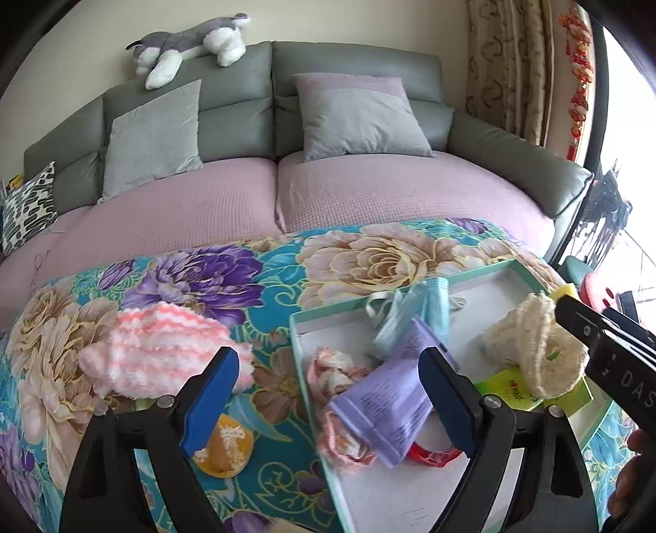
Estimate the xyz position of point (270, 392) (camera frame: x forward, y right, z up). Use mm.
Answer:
(191, -47, -91)

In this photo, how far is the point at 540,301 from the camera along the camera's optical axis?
16.5cm

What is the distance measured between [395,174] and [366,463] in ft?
1.867

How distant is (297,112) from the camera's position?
0.740 metres

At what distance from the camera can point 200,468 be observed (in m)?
0.129

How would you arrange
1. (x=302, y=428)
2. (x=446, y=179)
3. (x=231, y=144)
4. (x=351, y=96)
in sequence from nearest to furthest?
1. (x=302, y=428)
2. (x=446, y=179)
3. (x=351, y=96)
4. (x=231, y=144)

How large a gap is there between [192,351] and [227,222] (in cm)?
30.1

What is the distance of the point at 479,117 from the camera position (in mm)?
1042

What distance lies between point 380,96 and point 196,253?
0.732 metres

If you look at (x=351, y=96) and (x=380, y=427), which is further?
(x=351, y=96)

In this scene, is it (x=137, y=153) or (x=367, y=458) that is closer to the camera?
(x=367, y=458)

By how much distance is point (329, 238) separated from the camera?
35.1cm

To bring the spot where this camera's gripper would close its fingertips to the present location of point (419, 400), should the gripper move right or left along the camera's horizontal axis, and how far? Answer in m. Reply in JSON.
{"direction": "right", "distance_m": 0.060}

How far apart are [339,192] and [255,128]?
0.530 metres

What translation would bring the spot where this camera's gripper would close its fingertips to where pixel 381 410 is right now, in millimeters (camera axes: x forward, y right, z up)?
(6, 34, -43)

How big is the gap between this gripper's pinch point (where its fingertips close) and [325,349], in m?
0.074

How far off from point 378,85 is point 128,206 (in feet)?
2.781

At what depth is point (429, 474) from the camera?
13.4cm

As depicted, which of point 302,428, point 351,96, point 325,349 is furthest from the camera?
point 351,96

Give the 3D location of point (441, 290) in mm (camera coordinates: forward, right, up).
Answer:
(204, 100, -7)

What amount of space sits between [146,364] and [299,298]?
0.166 m

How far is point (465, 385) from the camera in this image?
0.252 feet

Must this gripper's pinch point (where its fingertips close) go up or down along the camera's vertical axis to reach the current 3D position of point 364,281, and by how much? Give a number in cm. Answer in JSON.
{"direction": "up", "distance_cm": 3.5}

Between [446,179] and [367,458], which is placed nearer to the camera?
[367,458]

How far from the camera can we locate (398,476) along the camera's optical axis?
137 millimetres

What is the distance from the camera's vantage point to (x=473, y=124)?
0.780 m

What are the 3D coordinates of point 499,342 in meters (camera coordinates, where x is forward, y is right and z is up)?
(0.182, 0.154, -0.053)
